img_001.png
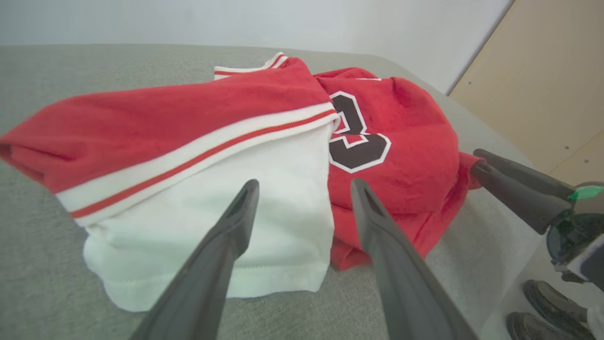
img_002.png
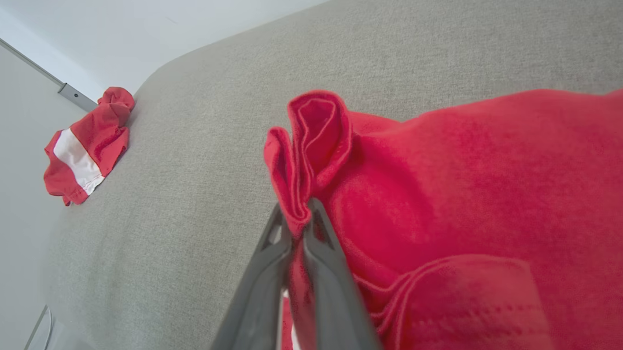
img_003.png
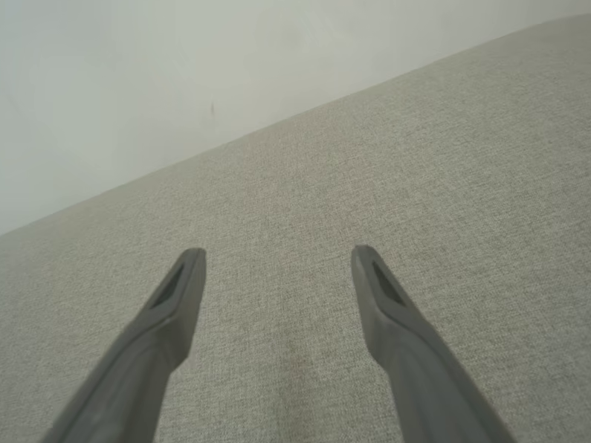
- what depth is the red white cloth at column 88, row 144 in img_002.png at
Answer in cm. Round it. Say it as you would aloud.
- forty-three centimetres
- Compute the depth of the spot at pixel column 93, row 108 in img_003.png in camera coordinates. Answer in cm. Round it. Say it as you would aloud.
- fifty-six centimetres
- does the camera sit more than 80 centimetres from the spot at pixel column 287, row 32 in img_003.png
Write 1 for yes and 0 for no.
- 0
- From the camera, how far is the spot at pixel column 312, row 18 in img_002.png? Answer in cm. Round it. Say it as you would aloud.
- thirty-seven centimetres
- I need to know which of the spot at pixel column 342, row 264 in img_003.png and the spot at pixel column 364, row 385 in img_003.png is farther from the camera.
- the spot at pixel column 342, row 264 in img_003.png
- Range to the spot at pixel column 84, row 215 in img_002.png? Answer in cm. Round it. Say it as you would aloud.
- thirty-nine centimetres
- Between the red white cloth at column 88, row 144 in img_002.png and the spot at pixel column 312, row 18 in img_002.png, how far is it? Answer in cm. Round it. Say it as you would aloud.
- thirty-eight centimetres
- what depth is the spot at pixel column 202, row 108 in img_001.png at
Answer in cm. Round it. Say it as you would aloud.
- fourteen centimetres
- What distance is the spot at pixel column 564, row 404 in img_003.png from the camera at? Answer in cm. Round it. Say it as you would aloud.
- twelve centimetres
